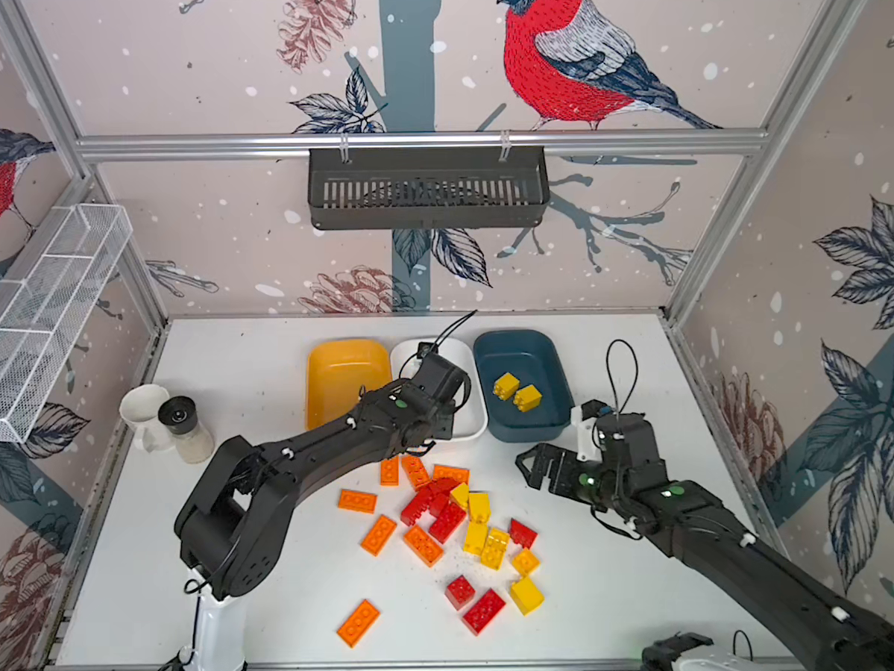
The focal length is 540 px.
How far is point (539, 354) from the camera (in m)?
1.124
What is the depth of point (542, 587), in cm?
83.8
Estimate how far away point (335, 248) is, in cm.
114.9
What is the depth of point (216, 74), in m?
0.892
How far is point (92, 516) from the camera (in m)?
0.982
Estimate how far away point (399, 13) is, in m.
0.829
